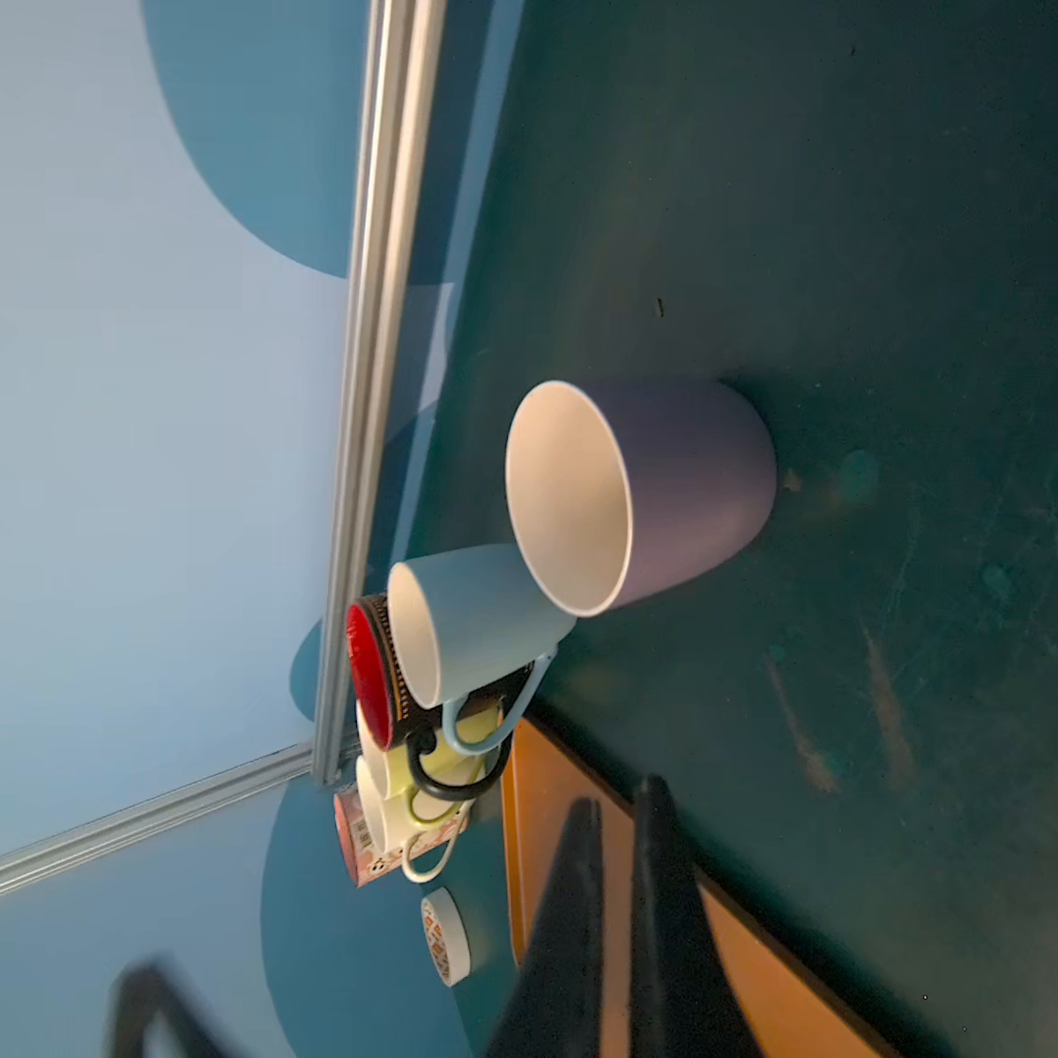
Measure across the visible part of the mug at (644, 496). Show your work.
Physical size ≈ 11.3 cm
Edge pixels: (507, 500), (775, 493)
Size in the image = √((775 − 507)² + (500 − 493)²) = 268 px
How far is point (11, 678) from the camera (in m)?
0.544
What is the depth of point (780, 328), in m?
0.238
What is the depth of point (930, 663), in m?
0.207
